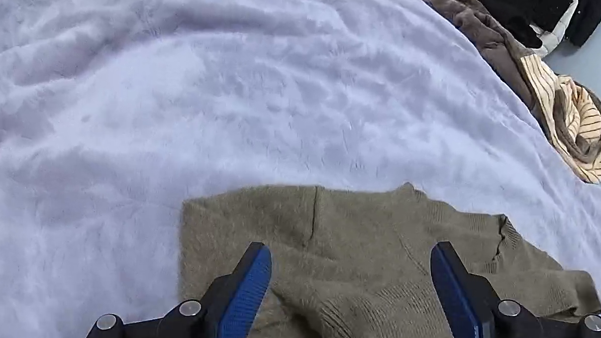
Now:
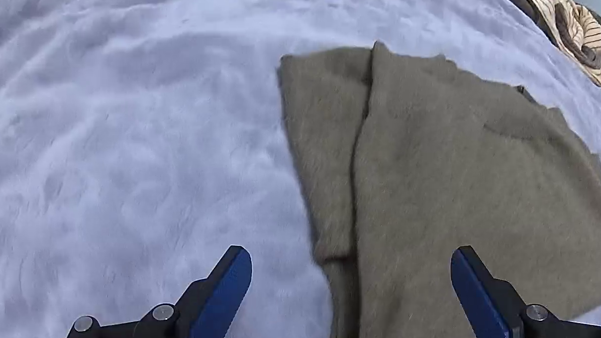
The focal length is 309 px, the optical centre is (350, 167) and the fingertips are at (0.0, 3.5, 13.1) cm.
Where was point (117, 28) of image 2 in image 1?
[11, 124]
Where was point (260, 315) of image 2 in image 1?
out of view
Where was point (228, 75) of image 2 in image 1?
[113, 231]
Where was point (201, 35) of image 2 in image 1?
[88, 158]
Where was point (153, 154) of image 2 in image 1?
[36, 323]
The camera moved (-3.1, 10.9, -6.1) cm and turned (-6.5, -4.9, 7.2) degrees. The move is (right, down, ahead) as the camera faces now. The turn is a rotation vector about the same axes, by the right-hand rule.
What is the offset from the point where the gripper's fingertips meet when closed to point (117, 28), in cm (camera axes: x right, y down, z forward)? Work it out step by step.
Same point in image 1: (11, 124)
Lens distortion: too large to triangulate
Estimated depth ≈ 19.5 cm
Right of the camera ≈ -20.8 cm
Down from the camera ≈ -12.4 cm
From the fingertips = (right, down, depth) - fingertips = (-20.8, -12.4, 19.5) - (0.0, 3.5, 13.1) = (-20.8, -15.9, 6.4) cm
Between the fingers? no
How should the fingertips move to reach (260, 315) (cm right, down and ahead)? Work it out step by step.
Same point in image 1: out of view, so can't triangulate
Estimated depth ≈ 15.0 cm
Right of the camera ≈ -4.9 cm
Down from the camera ≈ 8.1 cm
From the fingertips = (right, down, depth) - fingertips = (-4.9, 8.1, 15.0) - (0.0, 3.5, 13.1) = (-4.9, 4.6, 1.9) cm
Between the fingers? no
